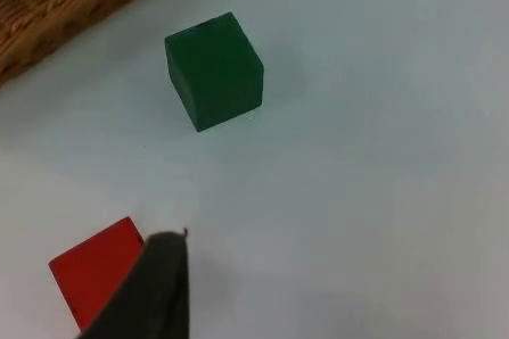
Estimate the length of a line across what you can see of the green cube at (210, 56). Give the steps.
Actual size ≈ 6.6 cm
Edges: (196, 25), (236, 116)
Size in the image = √((236 − 196)² + (116 − 25)²) = 99 px
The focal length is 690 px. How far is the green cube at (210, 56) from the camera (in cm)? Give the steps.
Depth = focal length × actual size / size in the image = 690 × 6.6 / 99 = 46.0 cm
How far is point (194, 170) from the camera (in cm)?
44.5
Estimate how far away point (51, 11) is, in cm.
43.3
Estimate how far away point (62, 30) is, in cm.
47.6
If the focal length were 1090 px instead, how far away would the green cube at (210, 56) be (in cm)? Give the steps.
Depth = focal length × actual size / size in the image = 1090 × 6.6 / 99 = 72.7 cm
